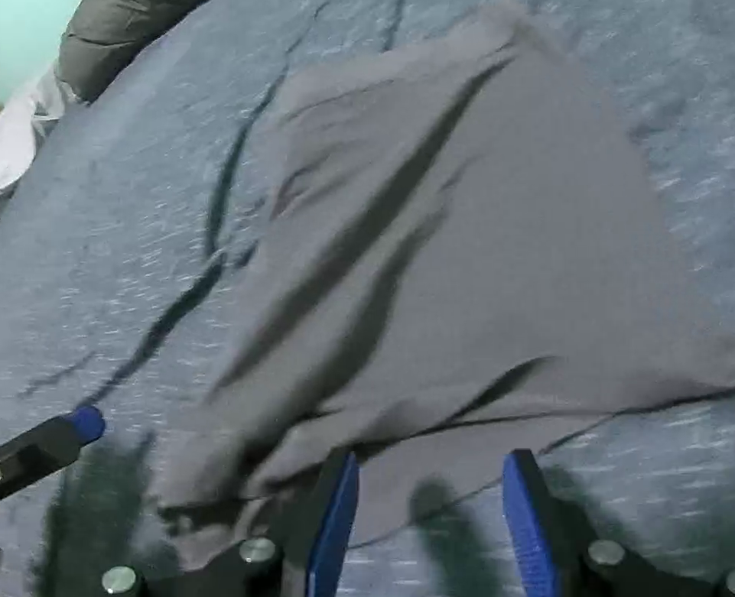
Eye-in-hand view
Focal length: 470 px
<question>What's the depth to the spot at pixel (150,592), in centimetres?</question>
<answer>6.9</answer>
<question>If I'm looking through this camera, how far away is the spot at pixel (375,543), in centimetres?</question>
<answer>13.8</answer>
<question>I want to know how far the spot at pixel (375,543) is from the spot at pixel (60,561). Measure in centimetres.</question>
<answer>23.8</answer>
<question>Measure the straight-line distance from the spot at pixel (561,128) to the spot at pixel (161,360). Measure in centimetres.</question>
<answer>24.5</answer>
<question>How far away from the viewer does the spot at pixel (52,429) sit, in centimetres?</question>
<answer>14.9</answer>
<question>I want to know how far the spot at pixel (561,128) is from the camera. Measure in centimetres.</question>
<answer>19.3</answer>
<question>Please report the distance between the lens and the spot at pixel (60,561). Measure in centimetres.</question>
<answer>22.1</answer>
